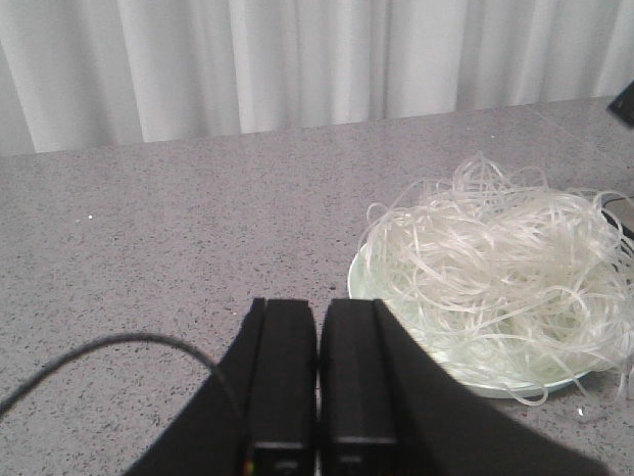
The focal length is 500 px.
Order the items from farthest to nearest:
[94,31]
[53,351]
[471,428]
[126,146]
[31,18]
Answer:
[126,146] > [94,31] > [31,18] > [53,351] > [471,428]

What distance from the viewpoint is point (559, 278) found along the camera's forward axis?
1.039 ft

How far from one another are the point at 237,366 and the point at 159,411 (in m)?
0.251

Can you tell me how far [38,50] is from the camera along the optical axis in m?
0.576

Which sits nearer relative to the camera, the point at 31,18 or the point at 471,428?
the point at 471,428

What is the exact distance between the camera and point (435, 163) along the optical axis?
596mm

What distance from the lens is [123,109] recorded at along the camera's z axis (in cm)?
65.5

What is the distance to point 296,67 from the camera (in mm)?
665

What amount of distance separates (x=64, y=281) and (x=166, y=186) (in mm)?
171

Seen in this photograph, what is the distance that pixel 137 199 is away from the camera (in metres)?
0.533

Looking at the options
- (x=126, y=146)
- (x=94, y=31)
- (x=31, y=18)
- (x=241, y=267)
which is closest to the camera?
(x=241, y=267)

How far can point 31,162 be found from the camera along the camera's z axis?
2.014ft

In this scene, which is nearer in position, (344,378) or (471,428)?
(471,428)

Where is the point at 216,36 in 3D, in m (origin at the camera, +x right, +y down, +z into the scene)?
(-0.126, -0.254, 0.625)

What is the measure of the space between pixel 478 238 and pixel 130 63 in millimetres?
487

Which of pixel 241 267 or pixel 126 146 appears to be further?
pixel 126 146

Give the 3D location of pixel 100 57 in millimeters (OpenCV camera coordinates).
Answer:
(-268, -223, 618)

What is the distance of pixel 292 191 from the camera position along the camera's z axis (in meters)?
0.541

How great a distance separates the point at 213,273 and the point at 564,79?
2.057ft

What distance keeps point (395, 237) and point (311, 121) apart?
1.268 feet

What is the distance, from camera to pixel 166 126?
2.154ft

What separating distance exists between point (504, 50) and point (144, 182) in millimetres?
525

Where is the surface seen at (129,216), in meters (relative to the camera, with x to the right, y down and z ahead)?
(-0.189, -0.022, 0.506)
